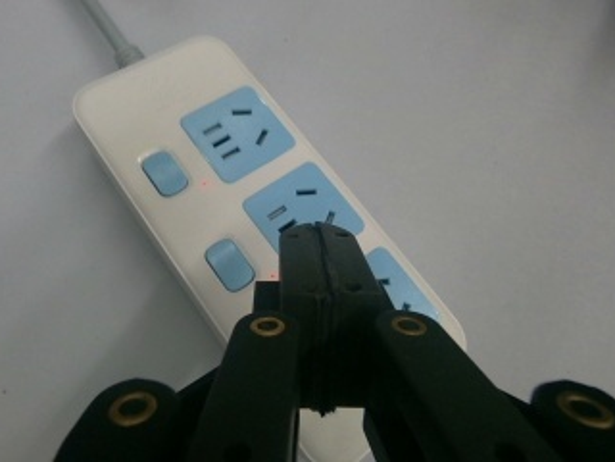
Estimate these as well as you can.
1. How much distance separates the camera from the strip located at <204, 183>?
0.153 m
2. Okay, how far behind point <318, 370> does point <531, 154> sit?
0.149 m
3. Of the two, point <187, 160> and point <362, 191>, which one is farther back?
point <362, 191>
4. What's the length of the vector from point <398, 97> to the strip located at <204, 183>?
0.121 m
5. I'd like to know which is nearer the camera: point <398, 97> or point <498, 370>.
point <498, 370>
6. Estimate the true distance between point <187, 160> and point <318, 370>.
0.106 m
